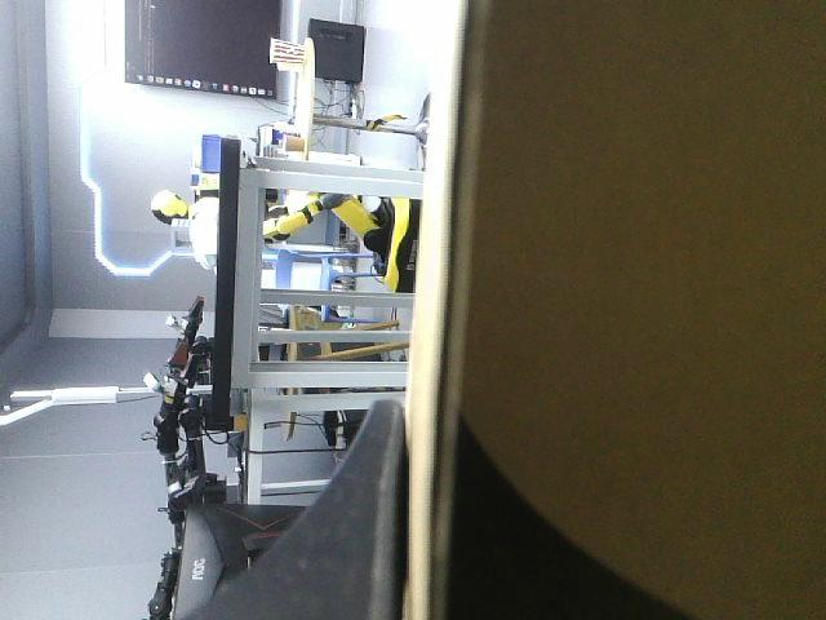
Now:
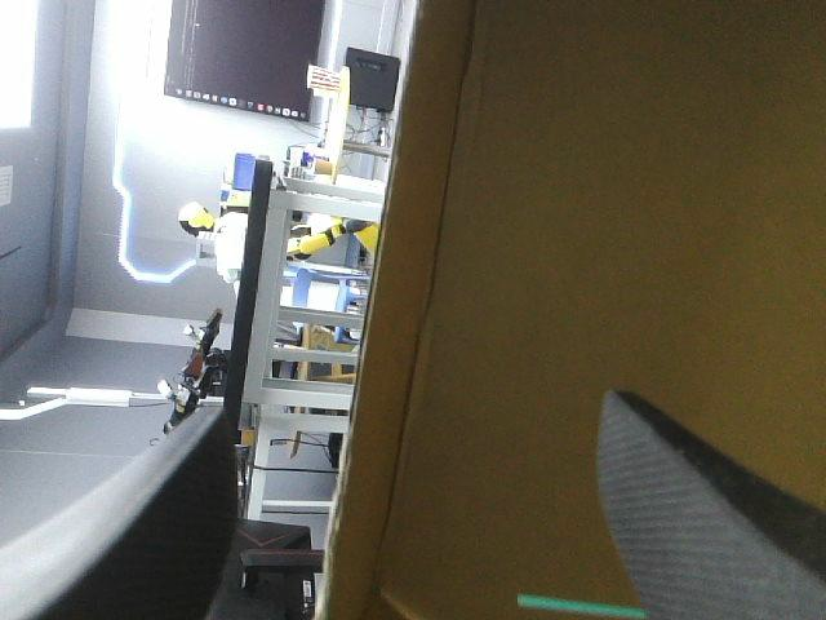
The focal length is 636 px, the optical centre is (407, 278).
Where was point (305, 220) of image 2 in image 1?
[281, 200]
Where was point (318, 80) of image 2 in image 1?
[281, 54]
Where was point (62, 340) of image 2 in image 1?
[45, 342]
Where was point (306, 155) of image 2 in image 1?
[276, 133]
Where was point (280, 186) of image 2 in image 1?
[250, 164]
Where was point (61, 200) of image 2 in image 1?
[29, 200]
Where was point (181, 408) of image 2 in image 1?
[170, 400]
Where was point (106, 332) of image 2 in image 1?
[89, 330]
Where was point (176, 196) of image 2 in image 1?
[147, 187]
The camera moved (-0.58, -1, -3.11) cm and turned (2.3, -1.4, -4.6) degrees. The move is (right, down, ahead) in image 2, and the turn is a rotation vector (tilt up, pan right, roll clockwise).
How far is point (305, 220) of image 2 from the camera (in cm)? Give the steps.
In image 1: (281, 200)
Lens distortion: small
Corrected for the turn = (281, 200) rotated by (-2.3, 1.4, 4.6) degrees = (303, 217)
Parallax in y = 217 - 220 = -3 px, too small to triangulate
Estimated depth ≈ 371.2 cm
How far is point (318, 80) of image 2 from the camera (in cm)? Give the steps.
In image 1: (281, 54)
Lens distortion: small
Corrected for the turn = (281, 54) rotated by (-2.3, 1.4, 4.6) degrees = (316, 75)
Parallax in y = 75 - 80 = -5 px, too small to triangulate
Estimated depth ≈ 348.3 cm
